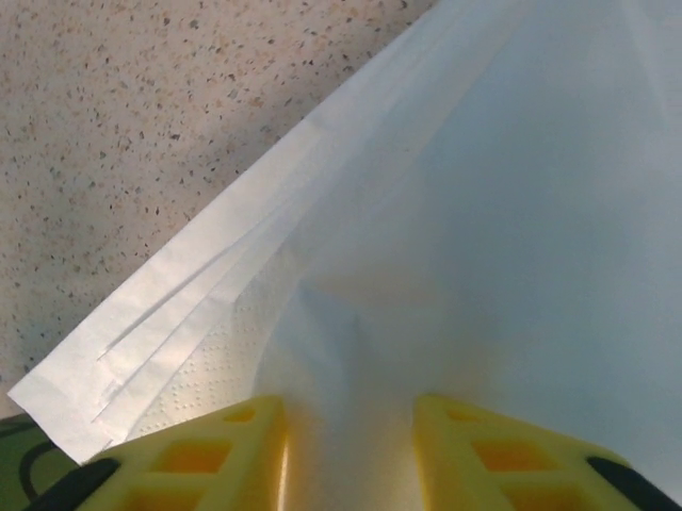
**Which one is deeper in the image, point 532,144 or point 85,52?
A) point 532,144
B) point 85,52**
B

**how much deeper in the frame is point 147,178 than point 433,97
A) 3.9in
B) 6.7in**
A

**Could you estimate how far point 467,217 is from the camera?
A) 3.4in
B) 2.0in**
A

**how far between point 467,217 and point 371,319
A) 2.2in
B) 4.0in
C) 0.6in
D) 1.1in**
D

